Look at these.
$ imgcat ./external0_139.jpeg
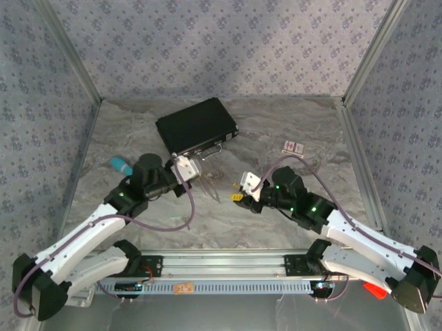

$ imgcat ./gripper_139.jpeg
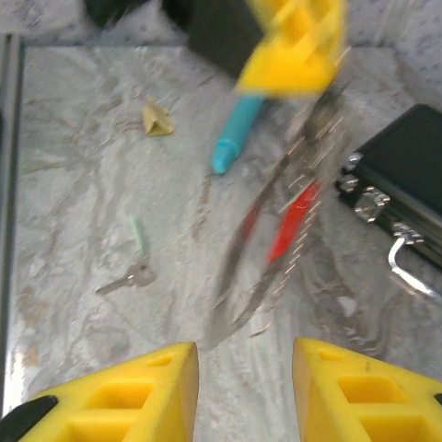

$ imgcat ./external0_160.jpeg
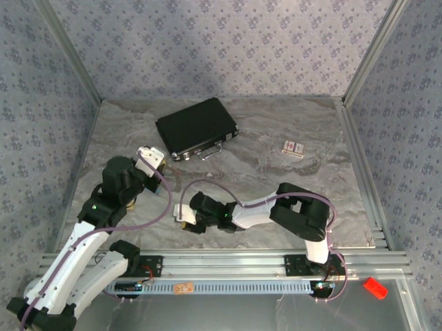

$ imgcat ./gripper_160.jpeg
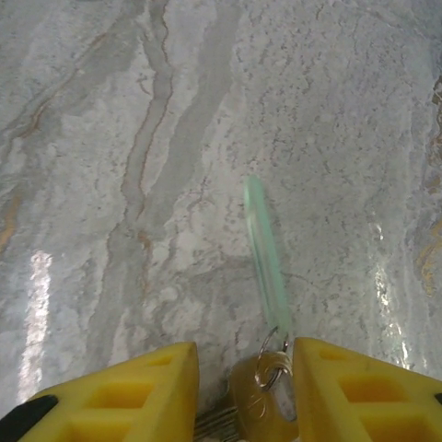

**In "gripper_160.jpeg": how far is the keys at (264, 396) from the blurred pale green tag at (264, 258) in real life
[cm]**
Straight line: 4.1 cm.

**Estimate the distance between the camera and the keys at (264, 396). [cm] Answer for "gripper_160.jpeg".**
The depth is 10.1 cm.

